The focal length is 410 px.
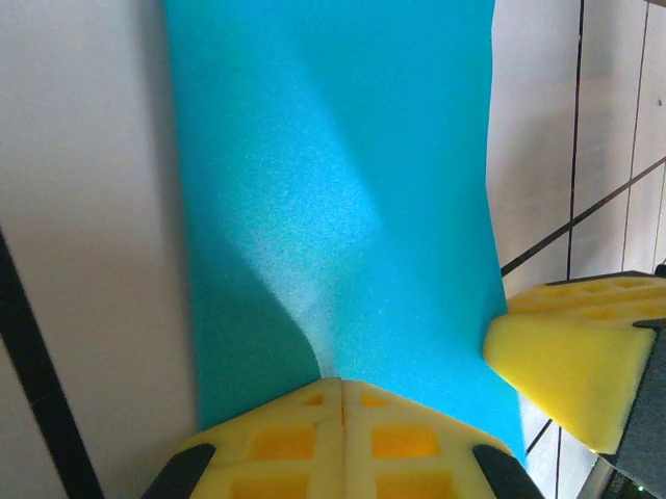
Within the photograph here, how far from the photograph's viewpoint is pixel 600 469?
308 millimetres

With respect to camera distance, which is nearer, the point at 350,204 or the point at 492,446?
the point at 492,446

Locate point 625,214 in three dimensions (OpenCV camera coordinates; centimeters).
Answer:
(18.3, -2.3, 25.3)

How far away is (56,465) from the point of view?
59mm

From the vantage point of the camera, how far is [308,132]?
79 mm

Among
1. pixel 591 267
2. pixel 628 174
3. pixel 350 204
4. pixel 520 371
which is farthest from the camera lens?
pixel 628 174

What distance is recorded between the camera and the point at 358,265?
0.094 m

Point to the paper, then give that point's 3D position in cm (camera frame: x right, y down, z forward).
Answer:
[333, 186], at (0.0, -1.4, 8.6)

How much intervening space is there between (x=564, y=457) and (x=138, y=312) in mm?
266

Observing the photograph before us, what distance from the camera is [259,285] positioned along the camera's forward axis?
77 mm

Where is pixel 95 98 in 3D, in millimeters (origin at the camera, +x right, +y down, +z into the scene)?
(-32, -21, 55)

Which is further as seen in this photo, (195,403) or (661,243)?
(661,243)

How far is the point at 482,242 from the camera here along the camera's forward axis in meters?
0.130

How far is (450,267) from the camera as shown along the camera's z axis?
12.0cm

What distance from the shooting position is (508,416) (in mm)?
166

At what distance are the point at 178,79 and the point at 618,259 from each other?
0.284 m

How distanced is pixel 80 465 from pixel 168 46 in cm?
6.4

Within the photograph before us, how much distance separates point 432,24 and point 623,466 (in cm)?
12.0
